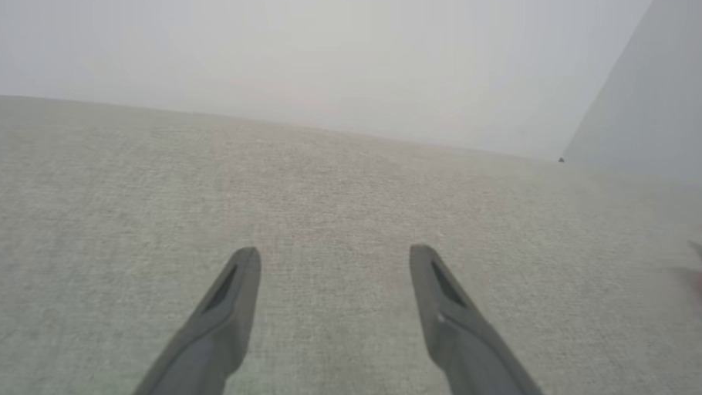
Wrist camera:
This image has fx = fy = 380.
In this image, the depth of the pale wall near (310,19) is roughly 51.3 cm.
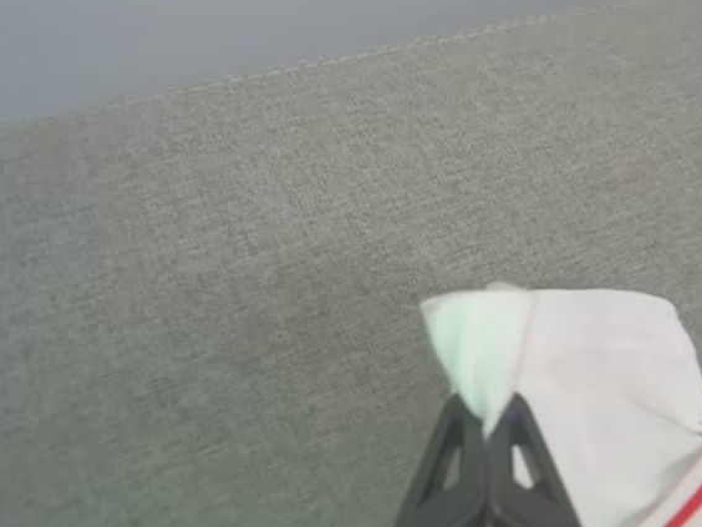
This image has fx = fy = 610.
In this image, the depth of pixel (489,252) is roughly 19.6 cm.
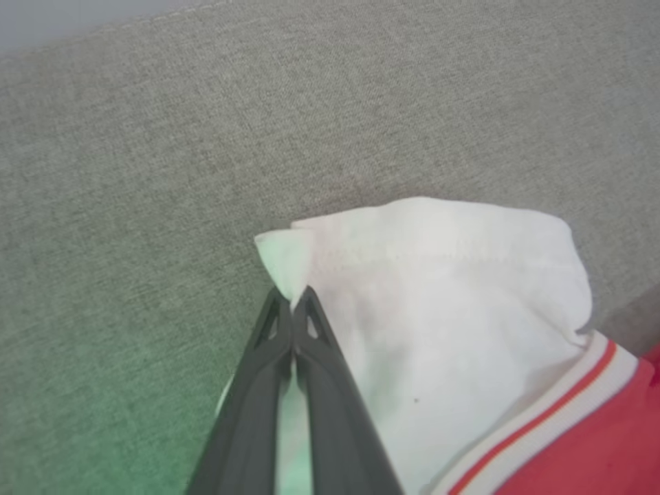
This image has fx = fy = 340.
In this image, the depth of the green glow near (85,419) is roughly 9.6 cm.
